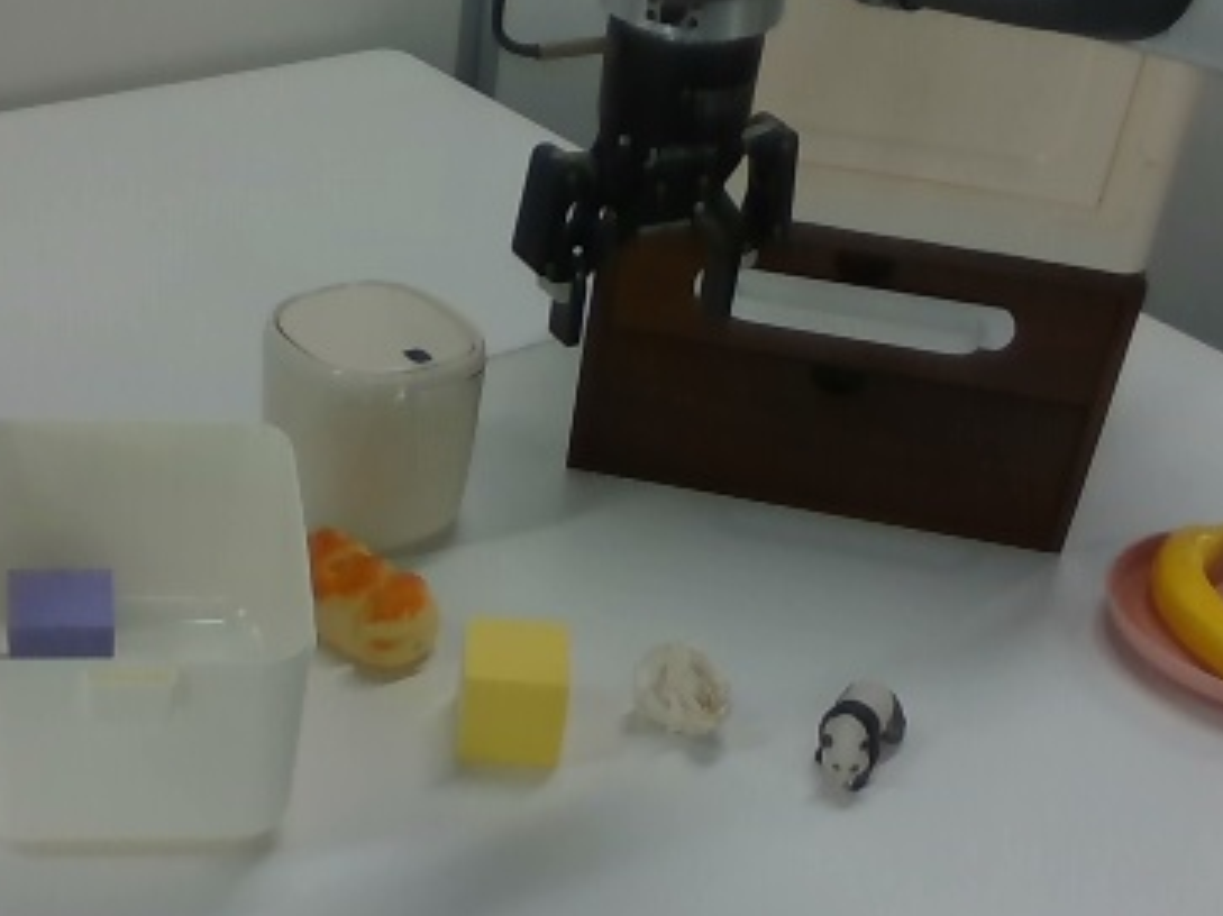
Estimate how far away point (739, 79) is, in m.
0.95
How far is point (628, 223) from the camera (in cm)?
99.5
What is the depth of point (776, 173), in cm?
102.7
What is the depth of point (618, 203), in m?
1.00
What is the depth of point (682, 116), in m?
0.95
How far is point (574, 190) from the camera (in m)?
0.97
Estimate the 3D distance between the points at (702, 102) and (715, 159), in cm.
6.0
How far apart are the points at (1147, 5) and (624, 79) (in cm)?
32.4
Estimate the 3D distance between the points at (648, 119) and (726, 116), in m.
0.04
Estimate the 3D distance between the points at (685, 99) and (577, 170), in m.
0.06
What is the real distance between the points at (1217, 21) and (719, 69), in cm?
30.2
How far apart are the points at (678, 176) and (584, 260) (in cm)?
6.1
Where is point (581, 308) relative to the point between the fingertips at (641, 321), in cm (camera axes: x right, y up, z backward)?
-3.4, 0.2, 3.9
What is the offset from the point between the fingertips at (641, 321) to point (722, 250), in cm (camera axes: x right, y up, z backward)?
4.1, 3.6, 0.2
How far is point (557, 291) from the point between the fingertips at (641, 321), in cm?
6.0
